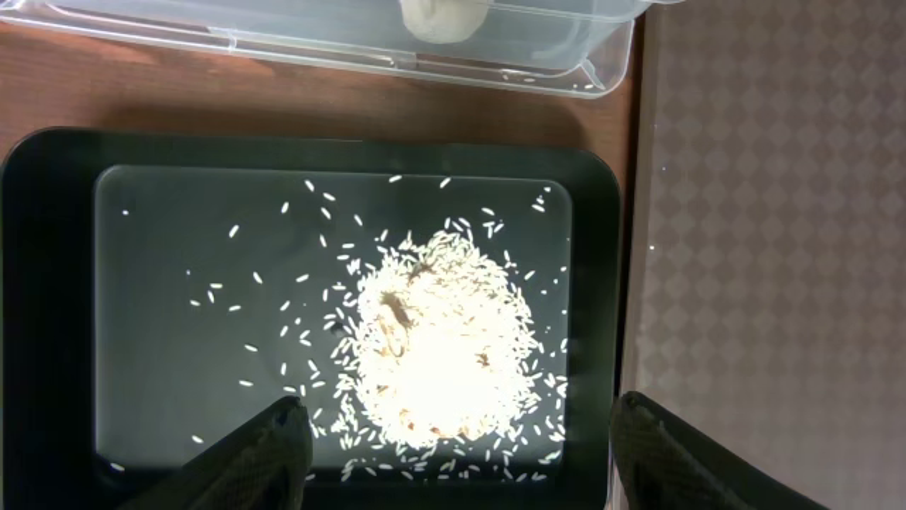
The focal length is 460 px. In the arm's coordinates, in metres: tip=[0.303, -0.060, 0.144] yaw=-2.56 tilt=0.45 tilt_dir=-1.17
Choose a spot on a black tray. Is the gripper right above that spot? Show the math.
Black tray: pixel (54, 354)
Where the gripper would land: (429, 317)
Error right in the picture ~ -0.177 m
Error up in the picture ~ -0.016 m
Picture right, in the arm's axes = (cos(yaw), sin(yaw)) = (cos(-2.56), sin(-2.56)) = (-0.836, -0.549)
Picture up, in the arm's axes = (-sin(yaw), cos(yaw)) = (0.549, -0.836)
Move = error right * picture right + error up * picture up = -0.177 * (-0.836, -0.549) + (-0.016) * (0.549, -0.836) = (0.139, 0.111) m
Target = tip + move = (0.303, -0.060) + (0.139, 0.111) = (0.442, 0.051) m
Distance to move = sqrt(0.139**2 + 0.111**2) = 0.178 m
Lined up (within 0.02 m)? 0.178 >= 0.02, so no
